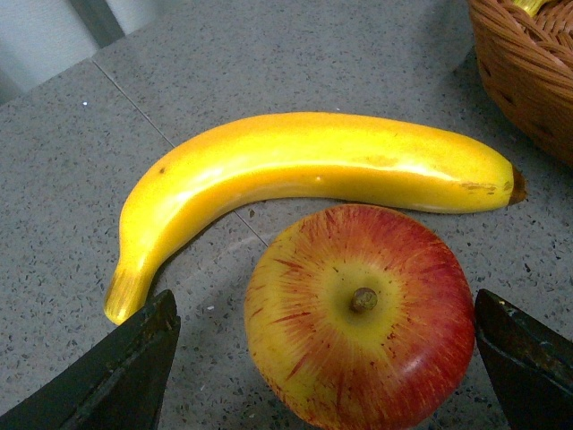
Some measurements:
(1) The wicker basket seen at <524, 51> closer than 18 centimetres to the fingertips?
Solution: Yes
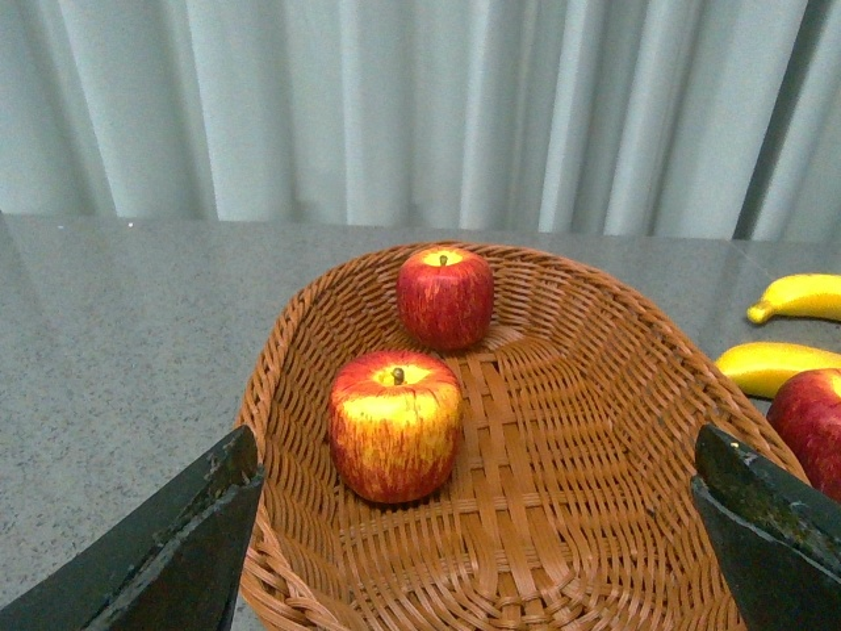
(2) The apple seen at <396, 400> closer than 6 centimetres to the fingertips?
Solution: No
